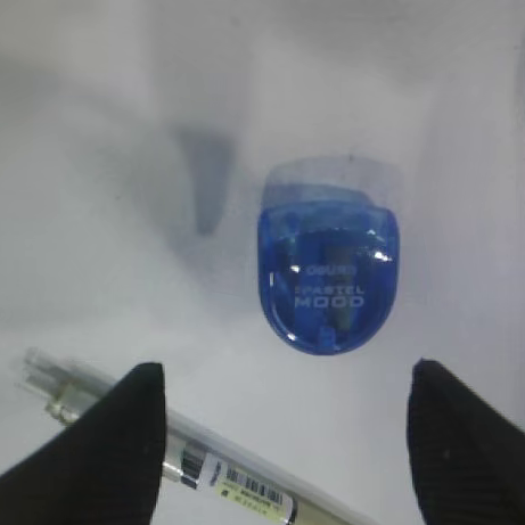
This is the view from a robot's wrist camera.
the blue pencil sharpener @ (x=330, y=275) depth along approach from the gripper tips (cm):
2.8
the blue pencil sharpener @ (x=330, y=275) lateral side vs the fingertips:
right
Up/down (gripper camera) from the gripper axis to the blue pencil sharpener @ (x=330, y=275):
up
